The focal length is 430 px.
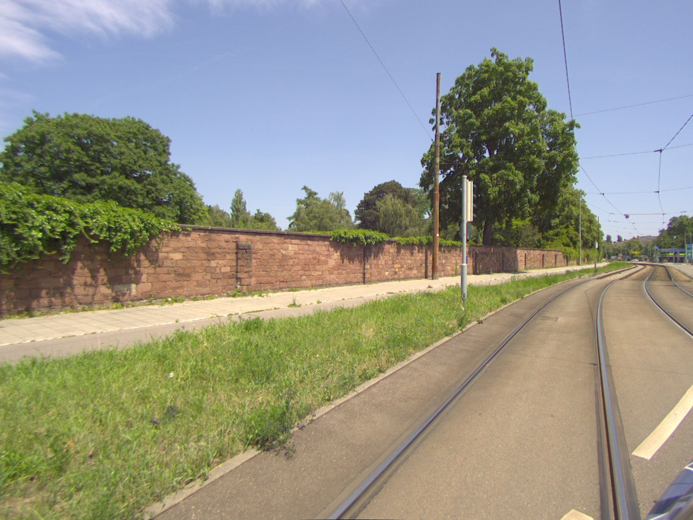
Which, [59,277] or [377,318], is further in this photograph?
[59,277]

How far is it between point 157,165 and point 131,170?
4240 mm

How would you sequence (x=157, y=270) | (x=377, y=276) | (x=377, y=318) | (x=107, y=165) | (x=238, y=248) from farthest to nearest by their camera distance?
(x=107, y=165)
(x=377, y=276)
(x=238, y=248)
(x=157, y=270)
(x=377, y=318)

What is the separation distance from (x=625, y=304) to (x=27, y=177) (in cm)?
5264

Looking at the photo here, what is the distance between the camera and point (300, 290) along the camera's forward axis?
15.3 m

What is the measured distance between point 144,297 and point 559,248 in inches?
2045

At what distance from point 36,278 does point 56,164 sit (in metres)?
42.2

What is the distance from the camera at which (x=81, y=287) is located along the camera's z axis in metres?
9.77

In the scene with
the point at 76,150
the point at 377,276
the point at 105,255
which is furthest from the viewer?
the point at 76,150

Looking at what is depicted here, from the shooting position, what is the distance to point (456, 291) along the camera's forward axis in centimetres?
1246

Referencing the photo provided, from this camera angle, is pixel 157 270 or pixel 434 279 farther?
pixel 434 279

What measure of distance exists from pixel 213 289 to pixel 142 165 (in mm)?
40946

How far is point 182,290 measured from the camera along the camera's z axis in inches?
464

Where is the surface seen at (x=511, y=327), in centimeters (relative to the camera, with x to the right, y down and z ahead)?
(341, 135, 885)

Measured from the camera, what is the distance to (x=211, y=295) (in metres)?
12.5

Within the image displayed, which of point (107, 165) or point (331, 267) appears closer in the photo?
point (331, 267)

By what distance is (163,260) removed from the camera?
11292 millimetres

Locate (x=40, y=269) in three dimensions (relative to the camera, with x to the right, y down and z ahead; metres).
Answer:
(-6.41, 0.19, 9.13)

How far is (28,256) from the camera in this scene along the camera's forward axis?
8.48 meters

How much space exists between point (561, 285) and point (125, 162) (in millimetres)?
43699

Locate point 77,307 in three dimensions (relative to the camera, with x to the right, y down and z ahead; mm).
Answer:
(-5983, 1004, 9696)

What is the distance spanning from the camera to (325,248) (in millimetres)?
16598

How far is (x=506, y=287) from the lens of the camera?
678 inches
